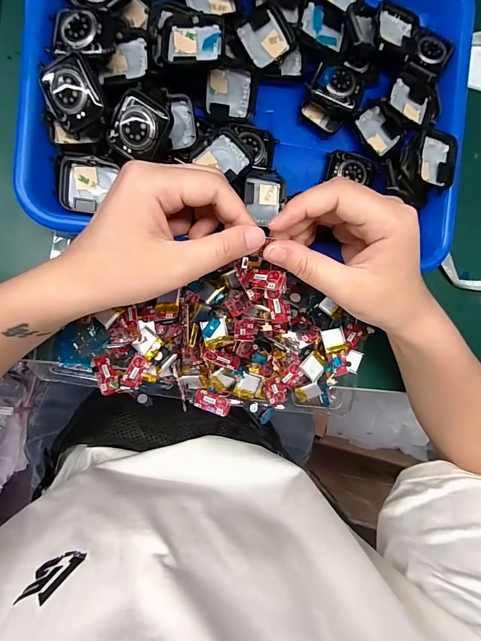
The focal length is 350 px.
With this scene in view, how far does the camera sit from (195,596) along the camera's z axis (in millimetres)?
207

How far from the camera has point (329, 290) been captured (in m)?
0.212

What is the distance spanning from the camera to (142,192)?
0.174 metres

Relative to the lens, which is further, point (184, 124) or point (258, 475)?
point (258, 475)

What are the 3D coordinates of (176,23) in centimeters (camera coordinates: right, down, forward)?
(-4.3, -20.1, 23.5)

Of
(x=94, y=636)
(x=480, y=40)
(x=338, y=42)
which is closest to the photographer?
(x=94, y=636)

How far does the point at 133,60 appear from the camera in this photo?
23.3cm

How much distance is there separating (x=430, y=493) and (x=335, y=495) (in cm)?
42.7

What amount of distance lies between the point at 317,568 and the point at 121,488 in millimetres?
161

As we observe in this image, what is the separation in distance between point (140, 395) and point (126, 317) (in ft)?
0.206

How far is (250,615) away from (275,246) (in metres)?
0.215

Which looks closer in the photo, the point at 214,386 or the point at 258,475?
the point at 214,386

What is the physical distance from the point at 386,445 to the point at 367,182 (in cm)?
70.3

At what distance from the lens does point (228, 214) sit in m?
0.198

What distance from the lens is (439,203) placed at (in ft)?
0.933

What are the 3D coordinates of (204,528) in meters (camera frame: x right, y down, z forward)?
(-0.027, 0.158, 0.263)

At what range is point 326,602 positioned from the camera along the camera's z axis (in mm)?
225

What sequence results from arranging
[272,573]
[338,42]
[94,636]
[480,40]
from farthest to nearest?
[480,40]
[338,42]
[272,573]
[94,636]

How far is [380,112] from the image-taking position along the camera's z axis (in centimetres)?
28.7

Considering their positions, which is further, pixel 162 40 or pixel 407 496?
pixel 407 496

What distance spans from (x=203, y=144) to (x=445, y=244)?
208mm

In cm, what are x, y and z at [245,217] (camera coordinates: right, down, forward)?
(0.3, -6.0, 20.0)

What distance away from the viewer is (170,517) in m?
0.265
